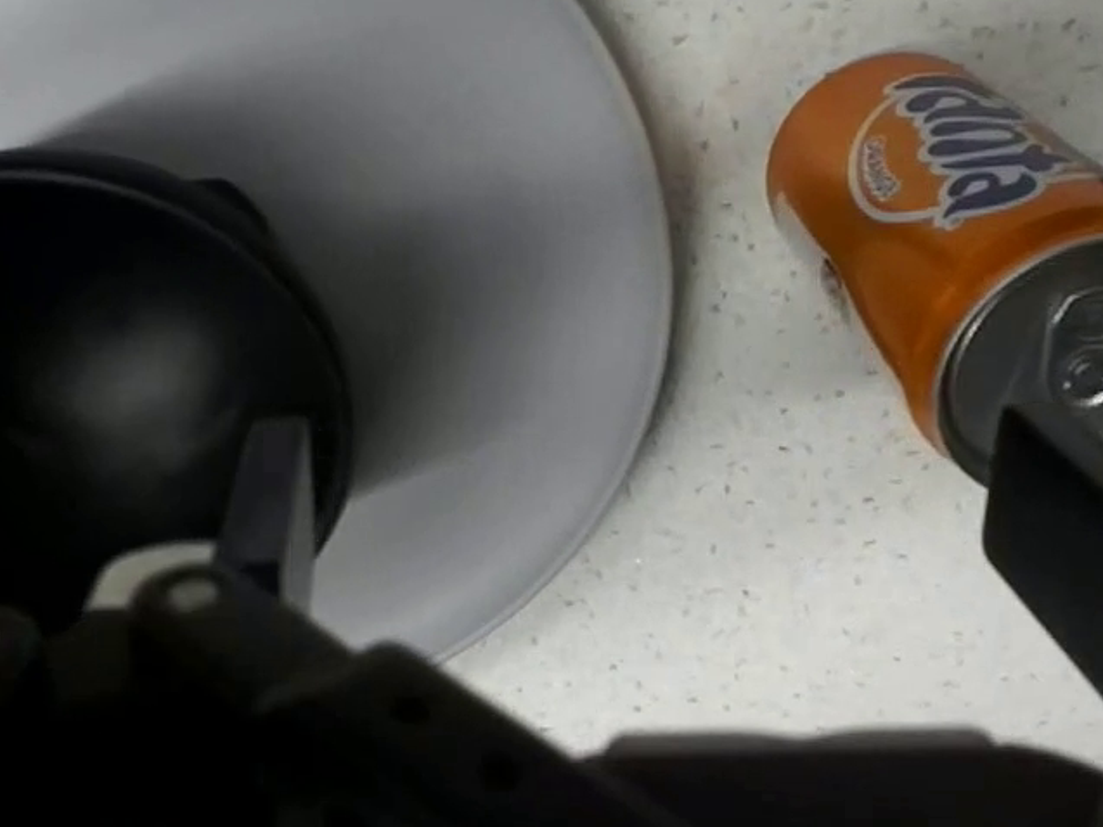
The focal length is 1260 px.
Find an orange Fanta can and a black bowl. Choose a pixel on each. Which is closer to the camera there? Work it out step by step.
Orange Fanta can: pixel (1029, 288), depth: about 21.3 cm
Black bowl: pixel (44, 322), depth: about 28.1 cm
Compare the depths: 21.3 < 28.1
Closer to the camera: orange Fanta can
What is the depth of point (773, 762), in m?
0.092
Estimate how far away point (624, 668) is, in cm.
38.6
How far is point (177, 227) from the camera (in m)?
0.257
